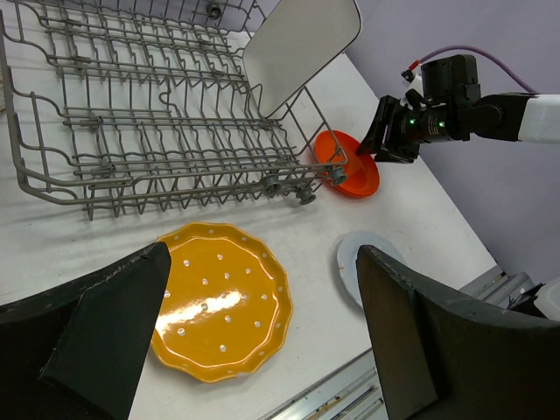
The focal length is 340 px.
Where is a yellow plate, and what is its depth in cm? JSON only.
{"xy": [224, 317], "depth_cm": 41.6}
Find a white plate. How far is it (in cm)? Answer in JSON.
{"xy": [346, 254], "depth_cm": 54.5}
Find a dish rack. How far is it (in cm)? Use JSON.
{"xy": [144, 120], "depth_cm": 52.1}
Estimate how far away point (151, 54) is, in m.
0.602
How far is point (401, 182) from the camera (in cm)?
74.1
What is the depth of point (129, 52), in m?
0.578
